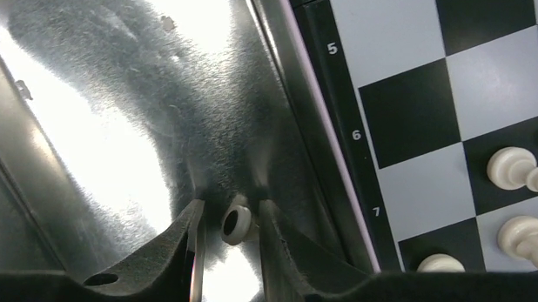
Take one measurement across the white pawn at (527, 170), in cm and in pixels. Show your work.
Actual size ≈ 1.2 cm
Endpoints: (525, 186), (530, 152)
Size in pixels = √((530 - 525)² + (186 - 152)²) = 34 px
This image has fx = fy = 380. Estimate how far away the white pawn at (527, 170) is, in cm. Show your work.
Depth = focal length × actual size / size in pixels = 380 × 1.2 / 34 = 13.4 cm
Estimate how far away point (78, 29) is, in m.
0.14
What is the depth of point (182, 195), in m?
0.15
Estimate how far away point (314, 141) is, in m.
0.14
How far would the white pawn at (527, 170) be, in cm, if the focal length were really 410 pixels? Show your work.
Depth = focal length × actual size / size in pixels = 410 × 1.2 / 34 = 14.5 cm
